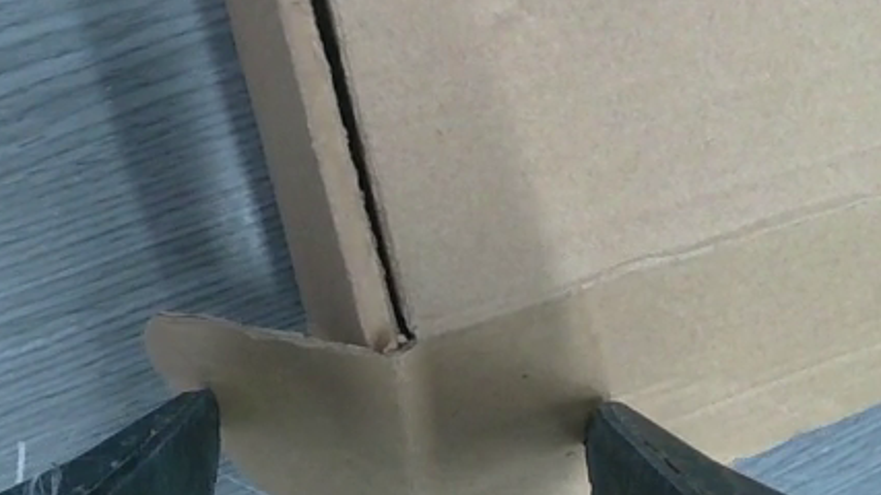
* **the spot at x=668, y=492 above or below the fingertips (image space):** below
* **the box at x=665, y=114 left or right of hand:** right
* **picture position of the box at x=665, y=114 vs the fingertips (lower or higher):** higher
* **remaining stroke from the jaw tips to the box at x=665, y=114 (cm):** 3.7
